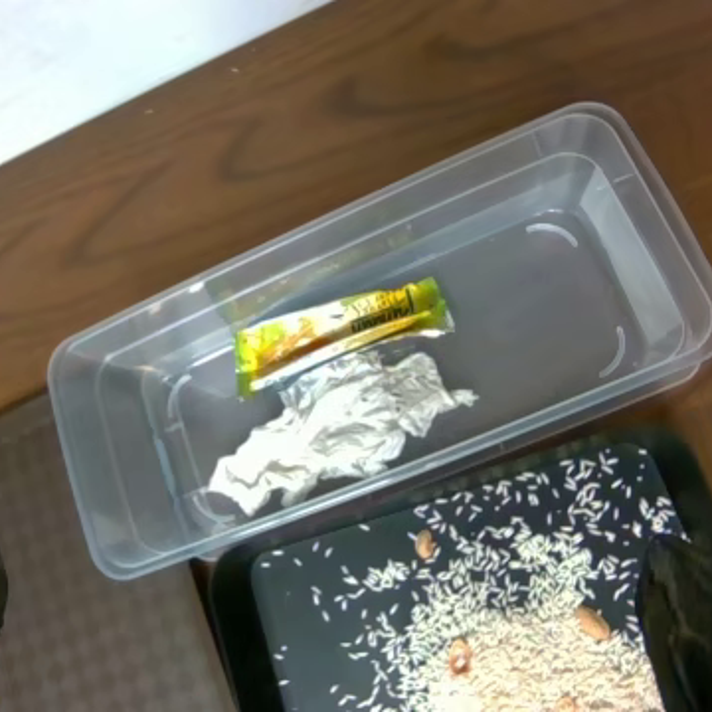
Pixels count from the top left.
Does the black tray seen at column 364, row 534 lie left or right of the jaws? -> right
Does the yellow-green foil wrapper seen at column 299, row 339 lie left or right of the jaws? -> left
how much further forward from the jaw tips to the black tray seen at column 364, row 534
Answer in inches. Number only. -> 9.3
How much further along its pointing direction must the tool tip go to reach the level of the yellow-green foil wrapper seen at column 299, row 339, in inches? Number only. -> 11.4
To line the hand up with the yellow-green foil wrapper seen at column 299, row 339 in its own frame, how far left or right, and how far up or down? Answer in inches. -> left by 0.4, down by 3.3
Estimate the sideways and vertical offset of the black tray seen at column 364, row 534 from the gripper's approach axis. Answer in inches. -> right by 1.2, down by 7.5
